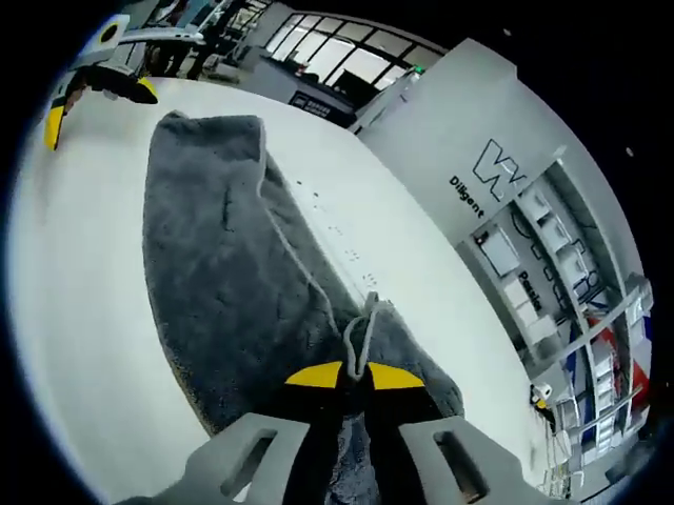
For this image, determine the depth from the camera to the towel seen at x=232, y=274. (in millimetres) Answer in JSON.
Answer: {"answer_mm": 159}
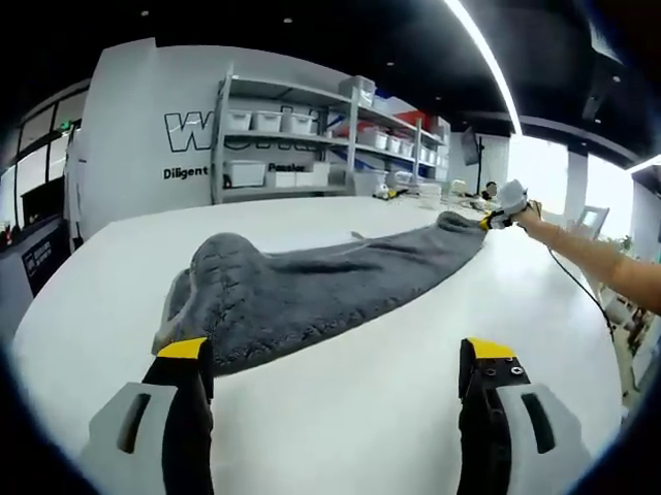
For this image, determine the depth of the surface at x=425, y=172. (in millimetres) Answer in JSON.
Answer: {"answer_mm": 4346}
